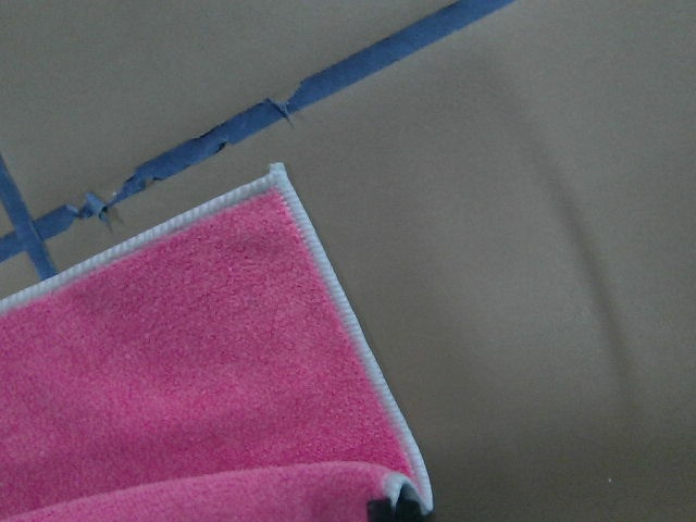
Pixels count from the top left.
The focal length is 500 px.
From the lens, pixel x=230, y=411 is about 0.226 meters away.
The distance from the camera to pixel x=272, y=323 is 0.220 meters.
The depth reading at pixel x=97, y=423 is 0.233 meters.
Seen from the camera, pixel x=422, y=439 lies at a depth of 0.222 meters.
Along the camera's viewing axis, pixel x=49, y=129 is 0.221 meters out.
